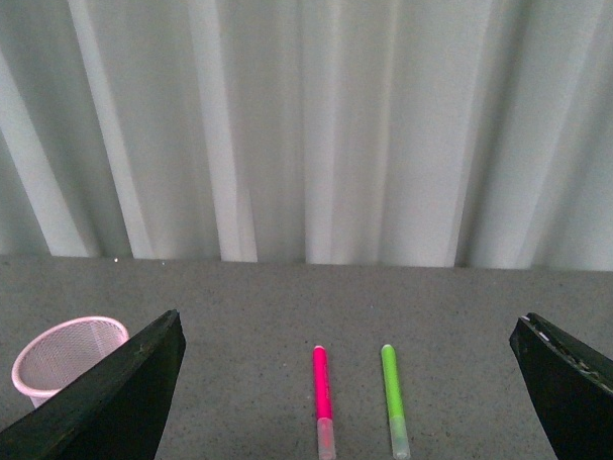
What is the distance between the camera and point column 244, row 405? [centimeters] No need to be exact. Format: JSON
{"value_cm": 42}

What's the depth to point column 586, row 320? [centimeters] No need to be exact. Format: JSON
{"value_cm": 53}

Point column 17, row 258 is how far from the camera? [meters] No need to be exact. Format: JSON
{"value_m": 0.67}

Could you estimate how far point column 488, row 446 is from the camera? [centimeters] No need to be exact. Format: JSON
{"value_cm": 38}

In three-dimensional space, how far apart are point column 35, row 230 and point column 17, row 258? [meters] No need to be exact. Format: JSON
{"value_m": 0.05}

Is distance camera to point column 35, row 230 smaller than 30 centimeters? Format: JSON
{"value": false}

